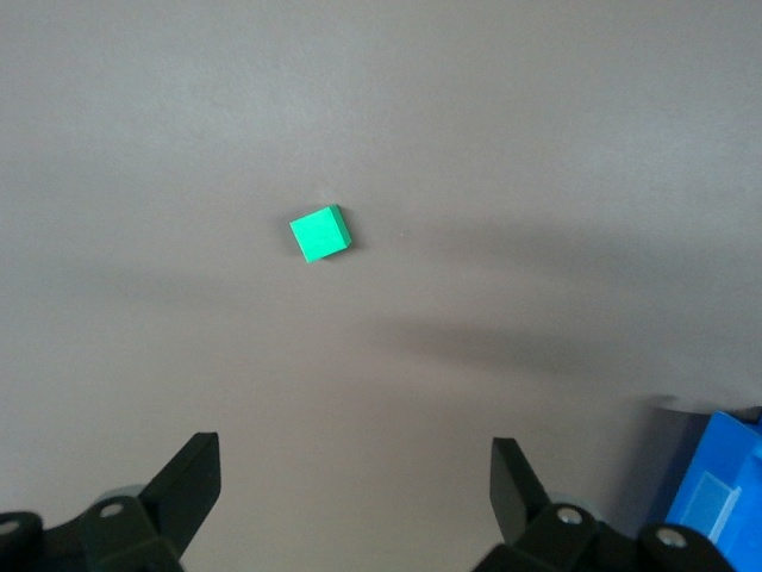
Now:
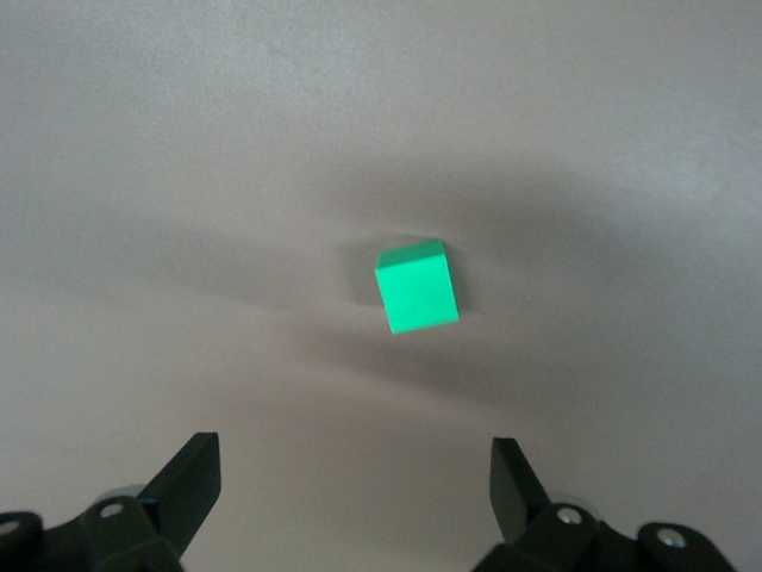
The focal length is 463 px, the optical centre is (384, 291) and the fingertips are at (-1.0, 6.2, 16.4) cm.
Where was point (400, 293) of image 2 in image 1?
[307, 235]
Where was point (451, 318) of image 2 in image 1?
[342, 246]
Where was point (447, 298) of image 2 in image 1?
[336, 234]
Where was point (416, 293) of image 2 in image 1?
[316, 234]
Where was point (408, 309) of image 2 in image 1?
[314, 245]
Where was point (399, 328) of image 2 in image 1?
[311, 258]
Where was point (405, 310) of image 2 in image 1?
[312, 245]
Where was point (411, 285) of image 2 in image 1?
[313, 229]
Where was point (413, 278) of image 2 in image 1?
[313, 225]
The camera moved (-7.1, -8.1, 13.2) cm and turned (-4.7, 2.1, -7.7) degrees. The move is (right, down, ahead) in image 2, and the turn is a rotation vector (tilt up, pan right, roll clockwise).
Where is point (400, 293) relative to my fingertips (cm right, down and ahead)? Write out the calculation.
Match in image 1: (307, 235)
Lens distortion: small
With the camera's turn undone = (307, 235) rotated by (4.7, -2.1, 7.7) degrees = (299, 184)
Parallax in y = 184 - 293 = -109 px
Pixels from centre = 184 - 291 = -107 px
Depth = (focal length * move down - pixels from centre * move ahead) / parallax = (463 * (-8.1) - (-107) * 13.2) / (-109) = (-3750.3 - (-1412.4)) / (-109) = -2337.9 / (-109) = 21.4 cm
Right of the camera = (x - centre x) * depth / focal length = (400 - 384) * 21.4 / 463 = 0.7 cm
Down from the camera = (y - centre y) * depth / focal length = (293 - 291) * 21.4 / 463 = 0.1 cm
From the fingertips = (right, down, depth) - fingertips = (0.7, 0.1, 21.4) - (-1.0, 6.2, 16.4) = (1.7, -6.1, 5.0) cm
Between the fingers? no
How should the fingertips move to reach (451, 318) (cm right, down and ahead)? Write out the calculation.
Match in image 1: (342, 246)
Lens distortion: small
With the camera's turn undone = (342, 246) rotated by (4.7, -2.1, 7.7) degrees = (333, 201)
Parallax in x = 333 - 451 = -118 px
Pixels from centre = 333 - 384 = -51 px
Depth = (focal length * move right - pixels from centre * move ahead) / parallax = (463 * (-7.1) - (-51) * 13.2) / (-118) = (-3287.3 - (-673.2)) / (-118) = -2614.1 / (-118) = 22.2 cm
Right of the camera = (x - centre x) * depth / focal length = (451 - 384) * 22.2 / 463 = 3.2 cm
Down from the camera = (y - centre y) * depth / focal length = (318 - 291) * 22.2 / 463 = 1.3 cm
From the fingertips = (right, down, depth) - fingertips = (3.2, 1.3, 22.2) - (-1.0, 6.2, 16.4) = (4.2, -4.9, 5.8) cm
Between the fingers? no
